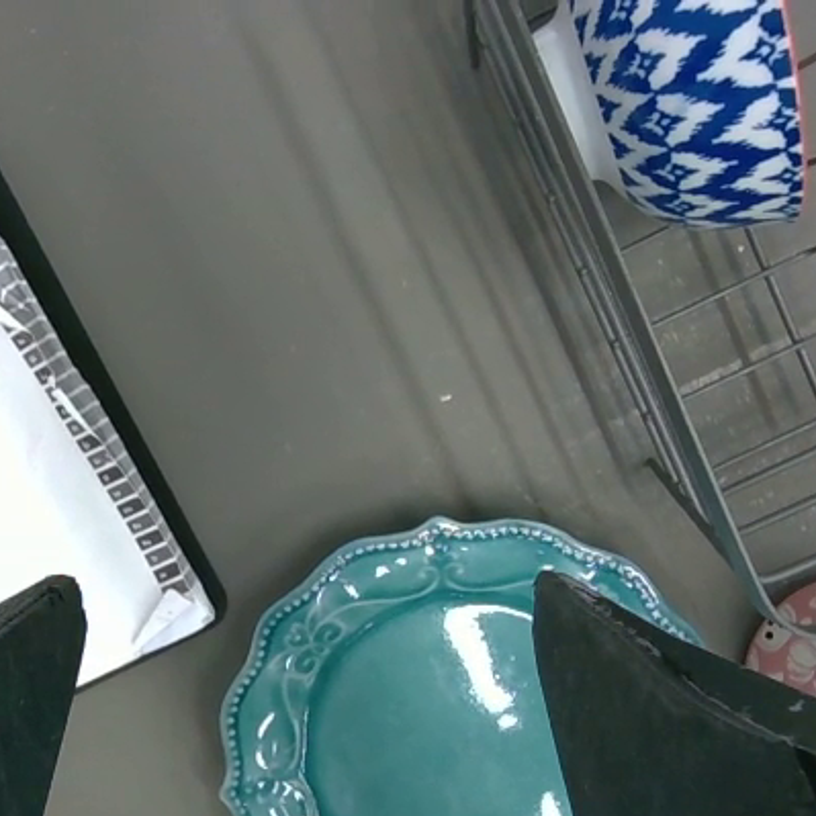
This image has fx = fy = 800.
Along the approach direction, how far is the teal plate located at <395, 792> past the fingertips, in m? 0.042 m
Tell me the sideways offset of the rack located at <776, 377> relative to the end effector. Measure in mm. 191 mm right
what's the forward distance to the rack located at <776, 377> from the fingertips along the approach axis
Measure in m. 0.164 m
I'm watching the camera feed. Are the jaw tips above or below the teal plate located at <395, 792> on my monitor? above
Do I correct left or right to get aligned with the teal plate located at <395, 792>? right
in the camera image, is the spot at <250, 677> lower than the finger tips yes
